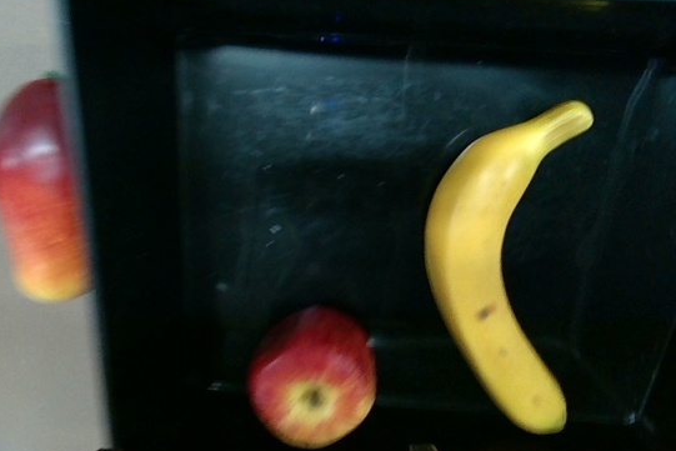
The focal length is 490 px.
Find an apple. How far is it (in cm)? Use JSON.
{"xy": [311, 384], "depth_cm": 25.0}
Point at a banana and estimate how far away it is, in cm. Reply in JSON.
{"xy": [480, 190], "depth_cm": 23.7}
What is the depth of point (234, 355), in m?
0.319
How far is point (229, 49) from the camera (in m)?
0.251
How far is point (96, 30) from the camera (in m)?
0.180
